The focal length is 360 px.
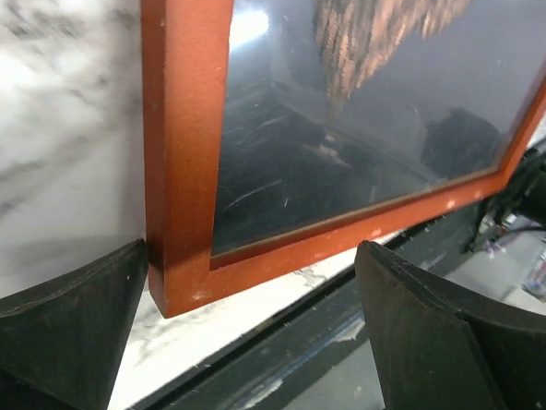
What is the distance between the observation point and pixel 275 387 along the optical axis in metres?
0.30

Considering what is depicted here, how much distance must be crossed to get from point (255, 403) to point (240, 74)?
10.58 inches

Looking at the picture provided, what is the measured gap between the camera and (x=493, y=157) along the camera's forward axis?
318 millimetres

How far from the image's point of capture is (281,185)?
0.17 m

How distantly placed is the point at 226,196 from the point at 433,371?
0.322ft

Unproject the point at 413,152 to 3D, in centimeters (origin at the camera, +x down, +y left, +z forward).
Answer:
(-3.3, -9.0, 23.2)

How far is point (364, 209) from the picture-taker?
0.22m

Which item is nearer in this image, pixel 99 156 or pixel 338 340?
pixel 99 156

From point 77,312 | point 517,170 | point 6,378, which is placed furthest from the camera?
point 517,170

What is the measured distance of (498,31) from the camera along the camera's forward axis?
0.738 ft

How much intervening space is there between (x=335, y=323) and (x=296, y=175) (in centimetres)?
18.6

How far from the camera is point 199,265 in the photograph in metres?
0.15

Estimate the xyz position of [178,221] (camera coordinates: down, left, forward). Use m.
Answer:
(0.006, 0.034, 0.131)

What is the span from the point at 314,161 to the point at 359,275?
0.196 feet

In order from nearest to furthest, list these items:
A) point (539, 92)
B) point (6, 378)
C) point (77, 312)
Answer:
1. point (6, 378)
2. point (77, 312)
3. point (539, 92)

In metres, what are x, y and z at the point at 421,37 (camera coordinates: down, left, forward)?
(-0.085, -0.075, 0.182)

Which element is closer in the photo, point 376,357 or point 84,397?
point 84,397

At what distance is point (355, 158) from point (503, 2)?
131 mm

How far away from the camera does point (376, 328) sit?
126 millimetres

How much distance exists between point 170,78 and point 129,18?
23 millimetres

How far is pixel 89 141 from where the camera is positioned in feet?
0.38

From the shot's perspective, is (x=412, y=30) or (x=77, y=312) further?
(x=412, y=30)

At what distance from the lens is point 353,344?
14.33 inches
